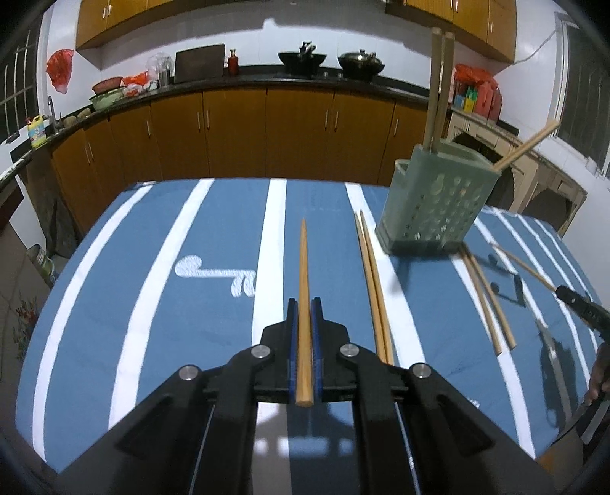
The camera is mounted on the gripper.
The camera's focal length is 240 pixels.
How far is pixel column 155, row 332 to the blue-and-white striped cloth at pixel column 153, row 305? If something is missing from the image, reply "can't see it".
1.3 in
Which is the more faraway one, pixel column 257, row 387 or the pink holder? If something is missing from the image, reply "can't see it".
can't see it
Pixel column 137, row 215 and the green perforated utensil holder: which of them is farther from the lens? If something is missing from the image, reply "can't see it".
pixel column 137, row 215
